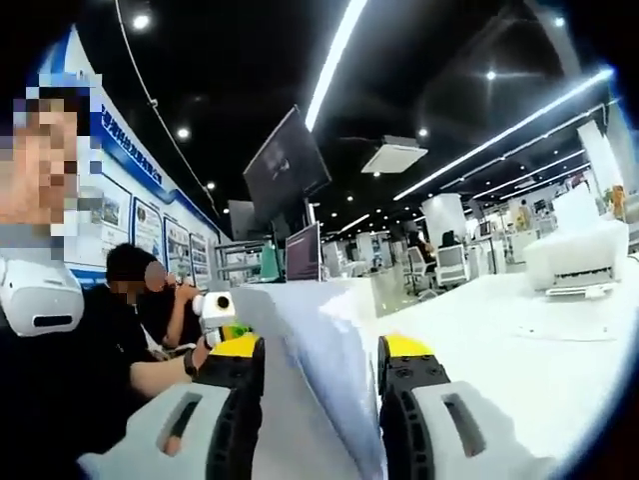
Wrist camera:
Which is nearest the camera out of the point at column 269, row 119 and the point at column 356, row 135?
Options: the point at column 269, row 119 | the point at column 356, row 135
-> the point at column 269, row 119
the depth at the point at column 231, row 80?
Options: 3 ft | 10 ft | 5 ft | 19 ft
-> 5 ft
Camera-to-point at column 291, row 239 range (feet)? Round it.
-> 3 ft
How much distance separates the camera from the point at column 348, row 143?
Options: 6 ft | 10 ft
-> 10 ft
